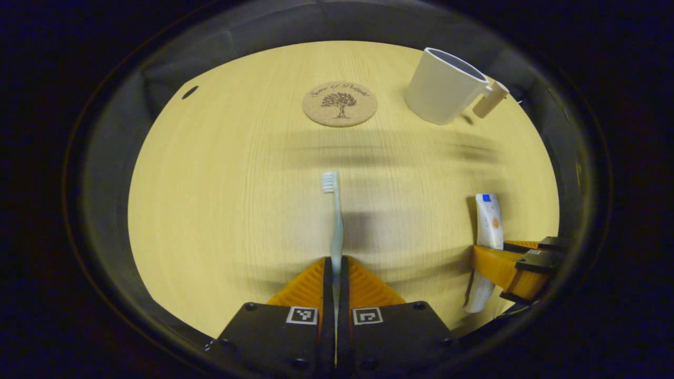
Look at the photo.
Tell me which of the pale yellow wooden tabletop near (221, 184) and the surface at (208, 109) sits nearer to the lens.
pale yellow wooden tabletop near (221, 184)
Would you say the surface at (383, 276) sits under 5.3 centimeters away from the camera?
No
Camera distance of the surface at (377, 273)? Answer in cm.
12.5
